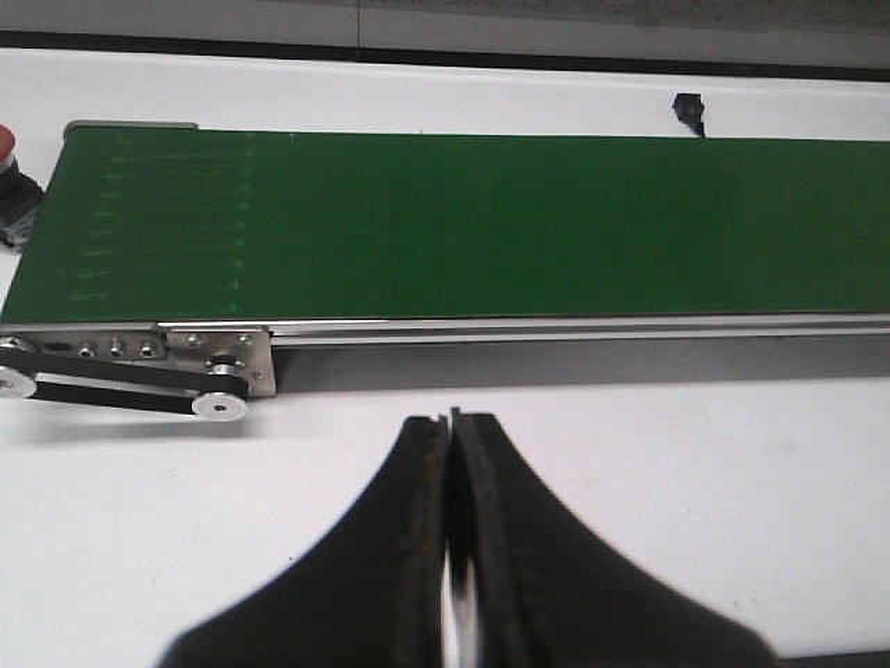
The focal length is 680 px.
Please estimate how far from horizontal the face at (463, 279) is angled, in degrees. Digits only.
0

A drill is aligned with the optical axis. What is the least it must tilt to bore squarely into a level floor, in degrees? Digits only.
35

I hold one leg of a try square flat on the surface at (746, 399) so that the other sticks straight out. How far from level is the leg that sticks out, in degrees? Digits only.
90

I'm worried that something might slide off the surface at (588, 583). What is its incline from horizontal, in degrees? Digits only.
48

